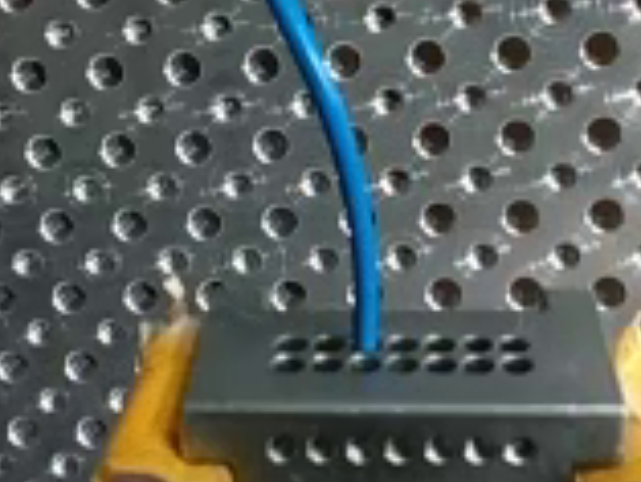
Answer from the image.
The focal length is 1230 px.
1. From the camera, how far is the point at (63, 394)?
342 millimeters from the camera.
2. camera to the point at (230, 275) distance pls
About 316 millimeters from the camera.
3. which one closer to camera, the connector at (402, 381) or the point at (430, 157)?
The connector at (402, 381), I think.
4. Could you tell me how far apart the point at (361, 443) and the connector at (402, 381) really are?
Straight line: 7 millimeters.
5. Which is at a greater distance from the camera, the point at (344, 71) or the point at (606, 422)?
The point at (344, 71), I'd say.
6. Give me the depth of the point at (361, 443).
120 millimeters from the camera.
7. How far off is the point at (430, 157) from the point at (230, 275)?
About 62 millimeters, straight-line.
8. How far is the point at (120, 251) from where the picture was taken?
Close to 321 millimeters.
